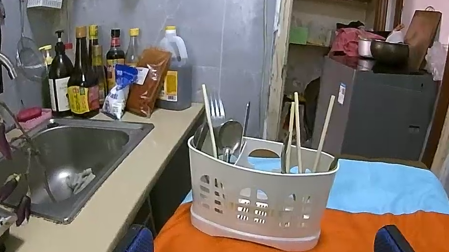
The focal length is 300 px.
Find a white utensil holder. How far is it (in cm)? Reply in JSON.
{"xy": [239, 201], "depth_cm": 36.2}
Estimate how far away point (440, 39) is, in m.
1.27
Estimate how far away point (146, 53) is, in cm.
83.1
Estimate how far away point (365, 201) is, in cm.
50.5
